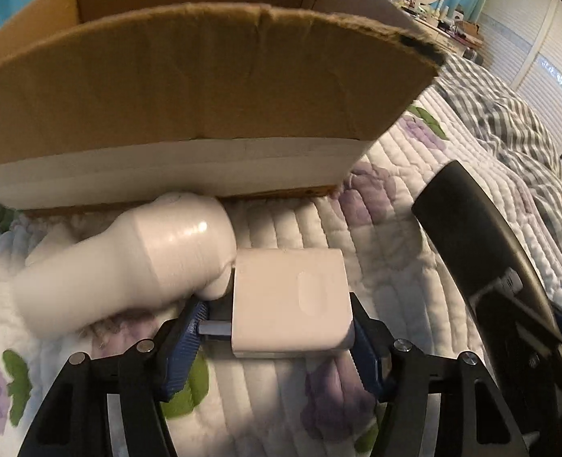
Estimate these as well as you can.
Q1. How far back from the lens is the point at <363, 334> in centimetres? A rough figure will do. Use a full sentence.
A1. Seen from the camera, the point at <363, 334> lies at a depth of 9 centimetres.

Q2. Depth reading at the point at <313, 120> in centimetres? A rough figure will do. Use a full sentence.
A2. The z-distance from the camera to the point at <313, 120> is 8 centimetres.

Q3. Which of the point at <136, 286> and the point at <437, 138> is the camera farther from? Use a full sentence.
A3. Comparing the point at <437, 138> and the point at <136, 286>, the more distant object is the point at <437, 138>.

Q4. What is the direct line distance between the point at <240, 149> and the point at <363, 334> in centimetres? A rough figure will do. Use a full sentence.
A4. As the crow flies, the point at <240, 149> to the point at <363, 334> is 8 centimetres.

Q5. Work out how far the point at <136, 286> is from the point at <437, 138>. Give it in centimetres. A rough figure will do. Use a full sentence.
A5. The point at <136, 286> and the point at <437, 138> are 24 centimetres apart.

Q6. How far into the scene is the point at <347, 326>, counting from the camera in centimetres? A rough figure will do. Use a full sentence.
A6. The camera sees the point at <347, 326> at a depth of 10 centimetres.

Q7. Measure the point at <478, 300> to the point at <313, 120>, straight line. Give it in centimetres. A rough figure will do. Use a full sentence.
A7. The point at <478, 300> and the point at <313, 120> are 11 centimetres apart.

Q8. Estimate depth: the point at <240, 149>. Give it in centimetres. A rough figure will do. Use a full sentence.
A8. The depth of the point at <240, 149> is 8 centimetres.

